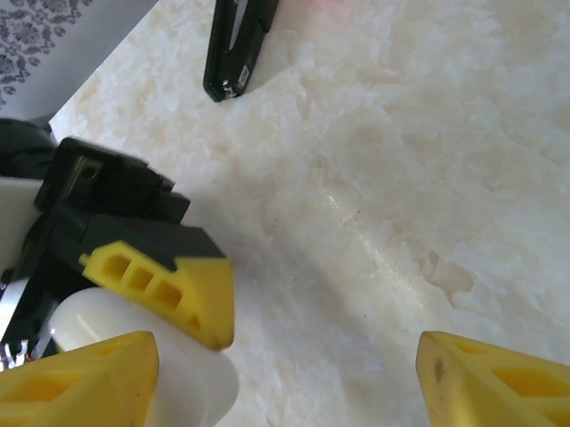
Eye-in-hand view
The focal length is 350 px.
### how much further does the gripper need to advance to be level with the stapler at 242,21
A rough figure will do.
About 37 cm, forward only.

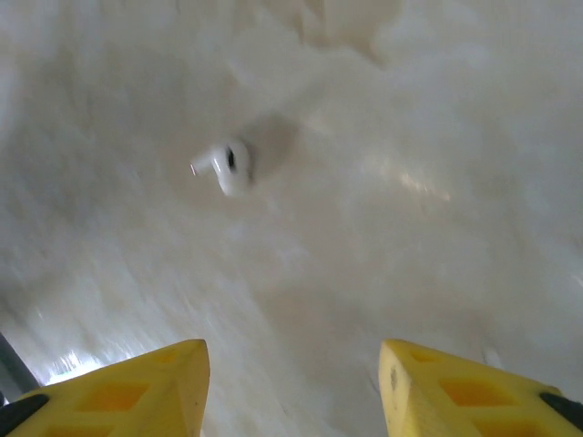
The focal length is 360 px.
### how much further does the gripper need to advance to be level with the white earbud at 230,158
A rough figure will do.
About 9 cm, forward only.

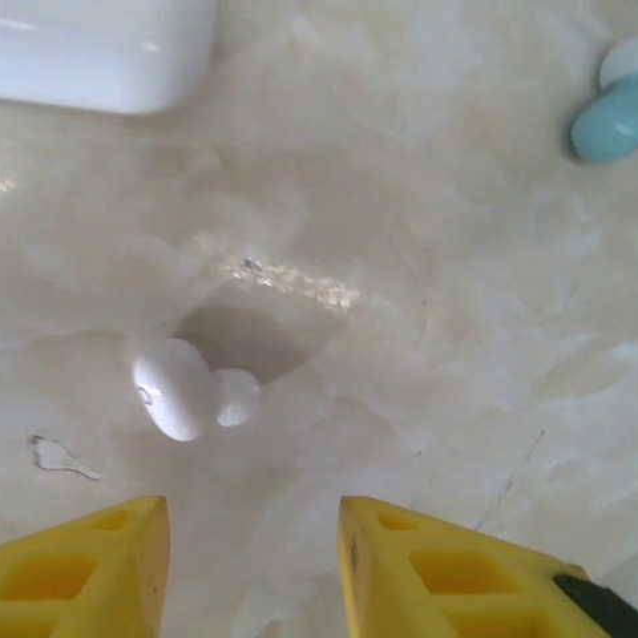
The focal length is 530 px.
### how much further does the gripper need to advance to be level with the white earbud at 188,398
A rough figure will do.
About 2 cm, forward only.

